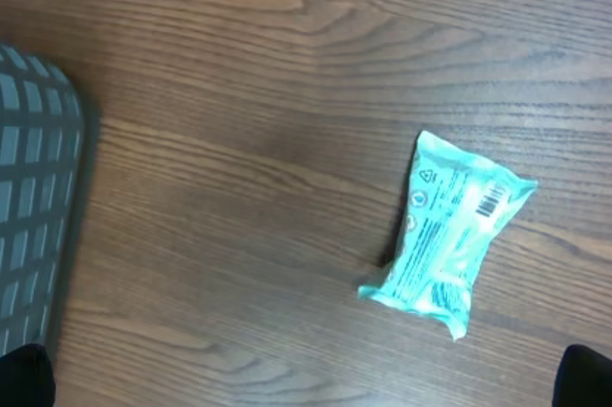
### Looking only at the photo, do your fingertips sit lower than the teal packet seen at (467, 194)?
Yes.

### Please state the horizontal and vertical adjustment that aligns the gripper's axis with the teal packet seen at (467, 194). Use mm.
You'd move 118 millimeters right and 65 millimeters down.

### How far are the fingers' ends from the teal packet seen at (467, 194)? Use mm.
263 millimeters in a straight line.

